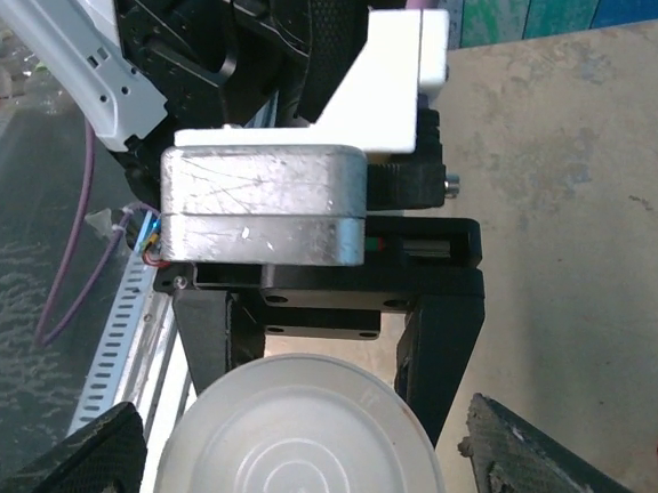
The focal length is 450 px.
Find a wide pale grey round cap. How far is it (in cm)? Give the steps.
Pixel: (299, 451)
Endpoints: (165, 451), (433, 451)
Span in the image = 433 - 165 = 268 px
Actual span: about 5.4 cm
Distance = focal length * actual span / span in the image = 450 * 5.4 / 268 = 9.1 cm
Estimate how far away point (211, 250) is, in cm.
8.7
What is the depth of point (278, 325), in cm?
18.6
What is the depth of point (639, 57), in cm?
48.6
